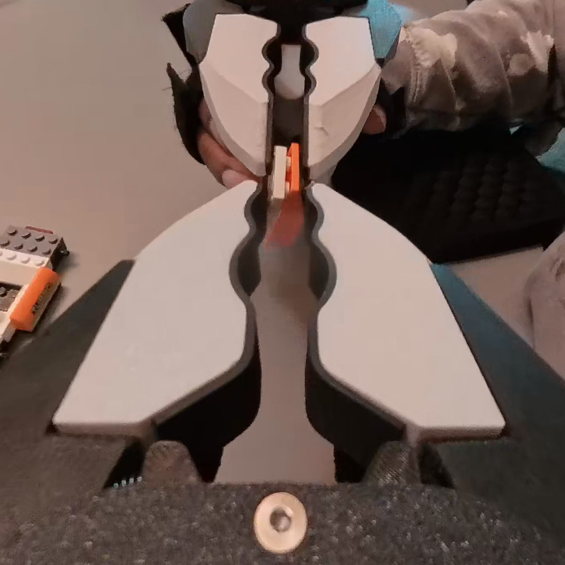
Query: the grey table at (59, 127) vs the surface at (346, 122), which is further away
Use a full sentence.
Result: Of the grey table at (59, 127) and the surface at (346, 122), the more remote from the camera is the grey table at (59, 127).
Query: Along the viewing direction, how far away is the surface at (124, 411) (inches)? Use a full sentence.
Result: The surface at (124, 411) is at a depth of 2.7 inches.
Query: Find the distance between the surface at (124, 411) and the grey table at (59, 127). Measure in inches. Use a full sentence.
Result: The distance of the surface at (124, 411) from the grey table at (59, 127) is about 13.0 inches.
